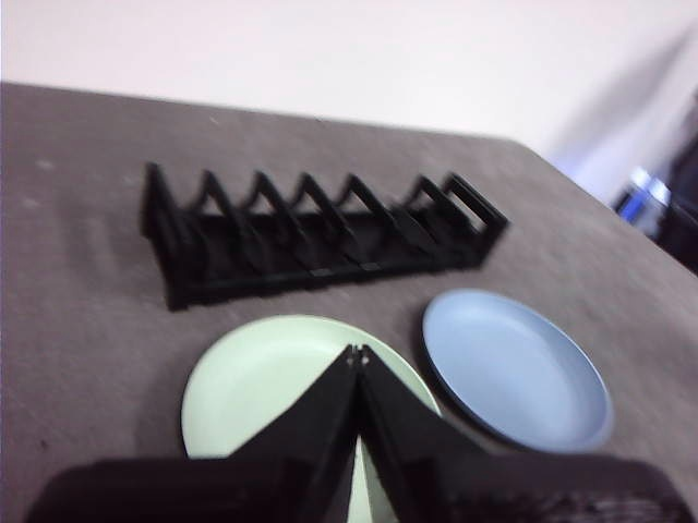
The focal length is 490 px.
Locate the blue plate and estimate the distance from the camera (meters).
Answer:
[513,367], 0.522 meters

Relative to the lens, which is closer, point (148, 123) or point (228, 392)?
point (228, 392)

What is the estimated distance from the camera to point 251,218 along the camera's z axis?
53.5 cm

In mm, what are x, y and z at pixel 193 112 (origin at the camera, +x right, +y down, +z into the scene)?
(-241, -220, 731)

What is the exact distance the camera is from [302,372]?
420 millimetres

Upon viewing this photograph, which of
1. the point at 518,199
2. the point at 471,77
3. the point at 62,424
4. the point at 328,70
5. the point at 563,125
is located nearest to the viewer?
the point at 62,424

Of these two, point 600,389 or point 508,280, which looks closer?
point 600,389

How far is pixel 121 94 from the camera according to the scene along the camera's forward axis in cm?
69.8

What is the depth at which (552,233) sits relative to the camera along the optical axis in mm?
825

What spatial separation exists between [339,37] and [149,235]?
0.492m

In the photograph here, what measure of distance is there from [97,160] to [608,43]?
1115 mm

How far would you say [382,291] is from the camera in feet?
1.804

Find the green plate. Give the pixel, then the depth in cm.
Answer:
[262,376], 40.3 cm

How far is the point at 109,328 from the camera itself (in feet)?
1.297

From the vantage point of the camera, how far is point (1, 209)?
0.454 m

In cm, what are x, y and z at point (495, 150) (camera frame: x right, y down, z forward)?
(29.7, -23.9, 106.5)

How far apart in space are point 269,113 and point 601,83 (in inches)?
34.68

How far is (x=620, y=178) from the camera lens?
1.643 m

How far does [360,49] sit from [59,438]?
0.724 meters
